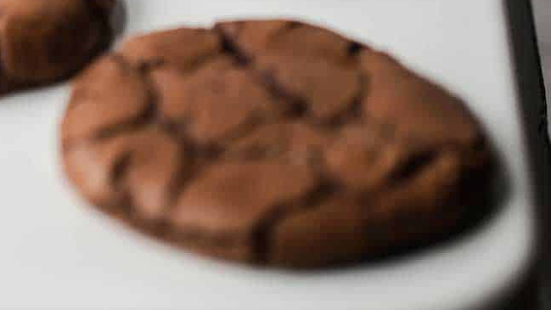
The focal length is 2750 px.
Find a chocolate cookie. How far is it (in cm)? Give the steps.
Pixel: (272, 144)
Opposite edges: (65, 121), (491, 171)
Apparent span = sqrt((491 - 65)**2 + (171 - 121)**2) = 429 px
Real span ~ 7.8 cm
Distance from the camera = focal length * real span / apparent span = 2750 * 7.8 / 429 = 50.0 cm
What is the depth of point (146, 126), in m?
0.51
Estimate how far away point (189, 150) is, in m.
0.50
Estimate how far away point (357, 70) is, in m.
0.52
